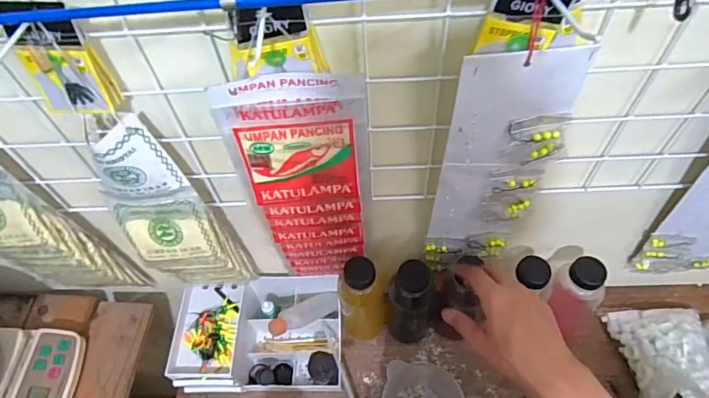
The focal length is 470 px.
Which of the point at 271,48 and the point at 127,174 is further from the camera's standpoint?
the point at 127,174

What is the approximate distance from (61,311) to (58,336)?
53 mm

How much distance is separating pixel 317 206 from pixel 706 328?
1.988 ft

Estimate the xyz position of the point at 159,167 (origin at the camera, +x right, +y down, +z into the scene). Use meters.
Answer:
(-0.182, -0.030, 0.439)

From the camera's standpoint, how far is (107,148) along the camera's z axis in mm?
390

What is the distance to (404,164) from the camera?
0.490 metres

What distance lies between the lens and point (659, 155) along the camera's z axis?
1.563ft

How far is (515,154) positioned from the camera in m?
0.425

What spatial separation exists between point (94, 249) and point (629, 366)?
2.418 feet

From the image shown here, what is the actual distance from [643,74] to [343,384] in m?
0.521

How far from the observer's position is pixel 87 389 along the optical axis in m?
0.622

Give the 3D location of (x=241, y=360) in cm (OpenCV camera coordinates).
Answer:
(-15.9, 22.7, 66.2)

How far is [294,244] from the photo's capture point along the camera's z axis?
0.555 metres

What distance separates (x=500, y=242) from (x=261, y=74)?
1.223ft

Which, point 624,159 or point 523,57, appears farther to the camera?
point 624,159

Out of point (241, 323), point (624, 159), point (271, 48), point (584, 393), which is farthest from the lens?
point (241, 323)

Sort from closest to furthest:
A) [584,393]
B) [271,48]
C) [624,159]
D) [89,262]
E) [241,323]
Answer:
1. [271,48]
2. [584,393]
3. [624,159]
4. [89,262]
5. [241,323]

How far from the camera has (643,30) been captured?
0.356m

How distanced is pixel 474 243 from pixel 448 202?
0.355ft

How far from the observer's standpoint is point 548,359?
42.3 centimetres

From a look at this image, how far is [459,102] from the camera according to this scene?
37.3 centimetres

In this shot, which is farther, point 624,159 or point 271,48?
point 624,159

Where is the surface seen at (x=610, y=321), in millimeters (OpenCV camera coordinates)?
(385, 184, 707)
